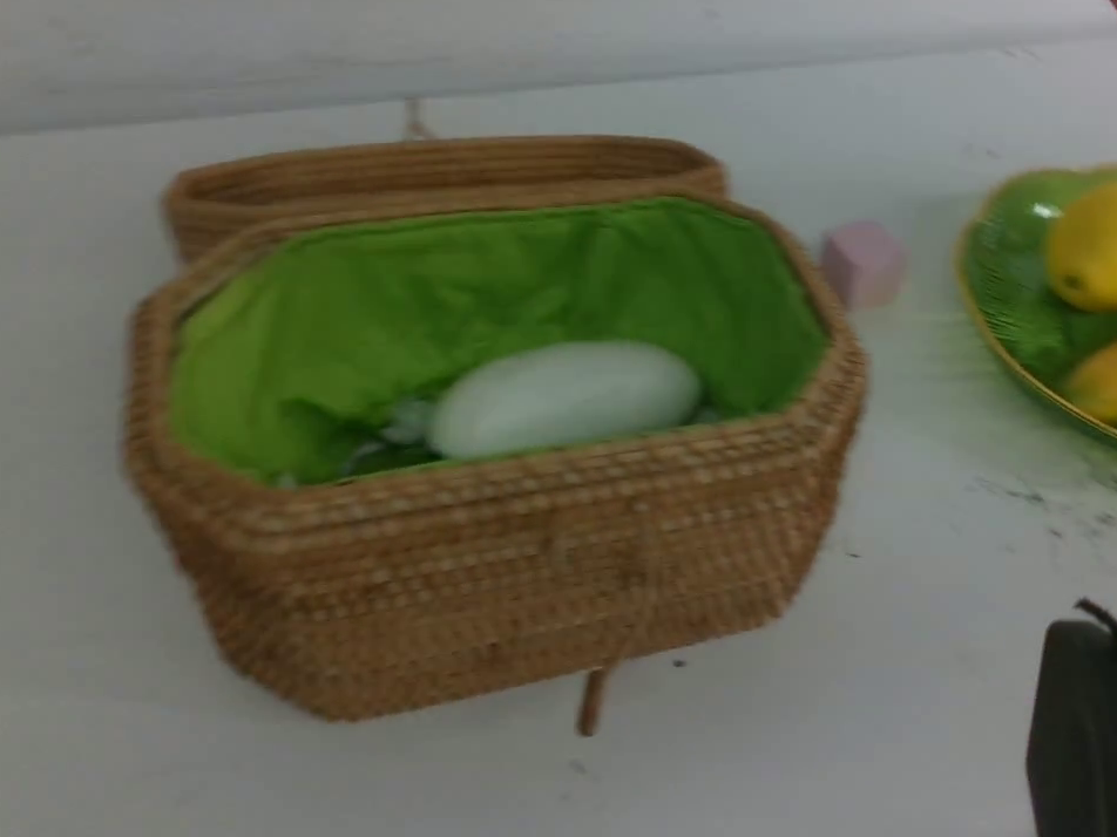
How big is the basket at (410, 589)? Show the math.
True span ≈ 24.0 cm
Edges: (128, 472), (846, 452)
Span in pixels = √((846 − 128)² + (472 − 452)²) = 718 px
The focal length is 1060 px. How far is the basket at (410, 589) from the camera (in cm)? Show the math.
Depth = focal length × true span ÷ span in pixels = 1060 × 24.0 ÷ 718 = 35.4 cm
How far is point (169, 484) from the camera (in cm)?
32.7
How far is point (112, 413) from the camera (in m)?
0.505
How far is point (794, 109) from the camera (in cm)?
78.9
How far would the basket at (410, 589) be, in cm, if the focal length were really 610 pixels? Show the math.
Depth = focal length × true span ÷ span in pixels = 610 × 24.0 ÷ 718 = 20.4 cm
